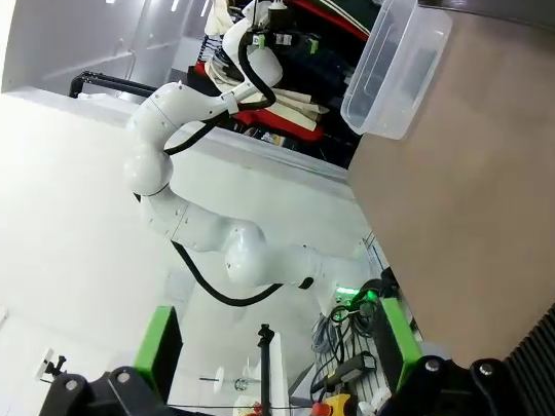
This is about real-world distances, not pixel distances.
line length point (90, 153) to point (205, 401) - 6.4 ft
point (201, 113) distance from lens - 2.8 ft
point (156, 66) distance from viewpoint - 16.3 ft
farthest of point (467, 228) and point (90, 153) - point (90, 153)
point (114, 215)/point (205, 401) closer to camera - point (114, 215)
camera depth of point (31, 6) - 5.3 ft
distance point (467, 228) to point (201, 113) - 2.1 ft
